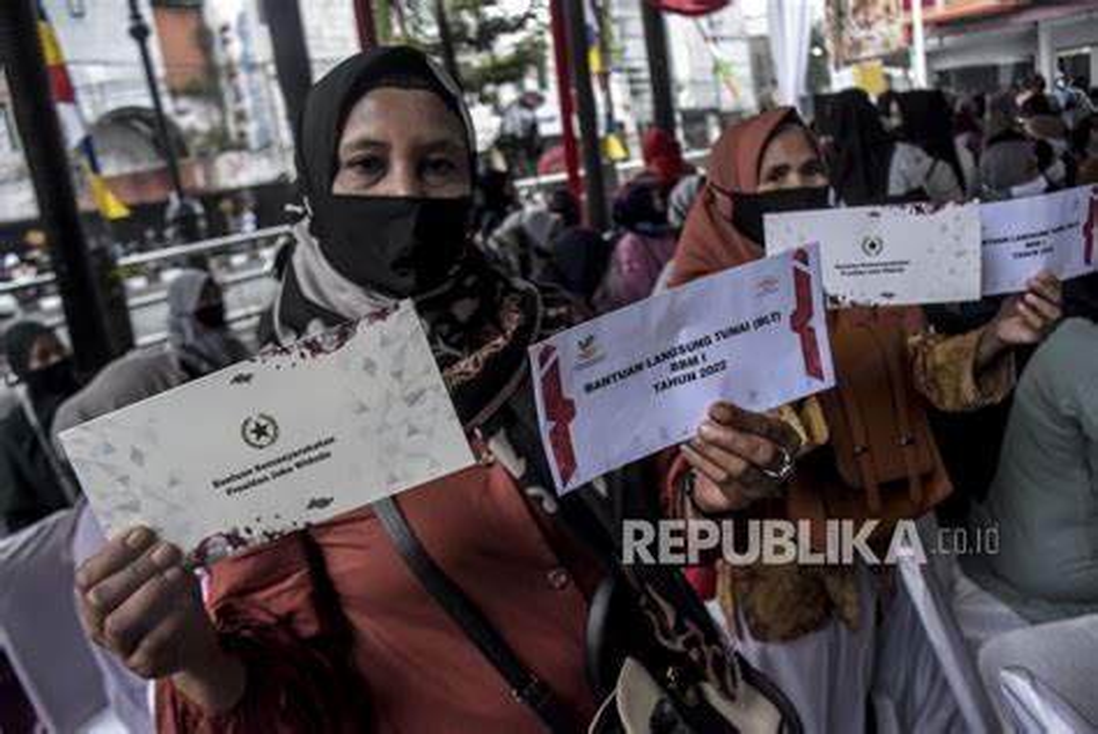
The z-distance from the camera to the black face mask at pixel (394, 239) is 1.17 m.
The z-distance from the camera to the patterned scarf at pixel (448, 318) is 1.23 m.
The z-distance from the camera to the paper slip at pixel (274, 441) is 0.98 m.
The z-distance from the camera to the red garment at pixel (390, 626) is 1.16 m.
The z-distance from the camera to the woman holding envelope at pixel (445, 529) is 1.14 m.
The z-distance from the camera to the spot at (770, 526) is 1.59 m.
